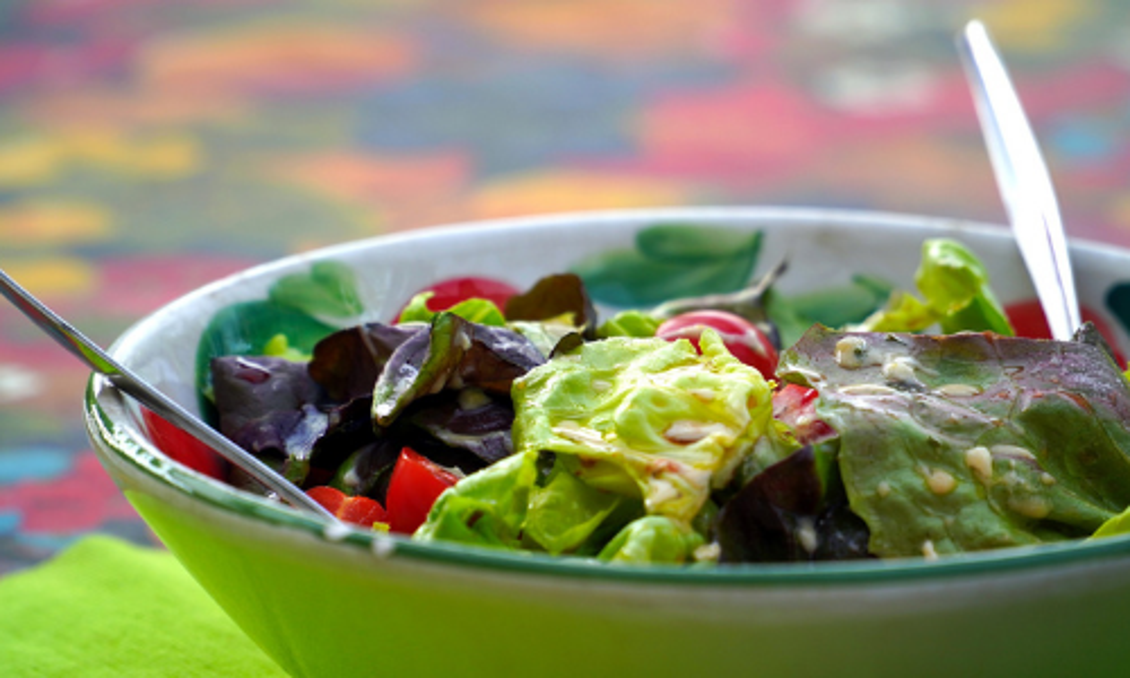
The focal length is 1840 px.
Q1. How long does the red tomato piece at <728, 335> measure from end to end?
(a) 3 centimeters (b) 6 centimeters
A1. a

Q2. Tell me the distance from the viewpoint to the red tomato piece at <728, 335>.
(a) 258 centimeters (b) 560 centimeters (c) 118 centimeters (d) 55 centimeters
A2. d

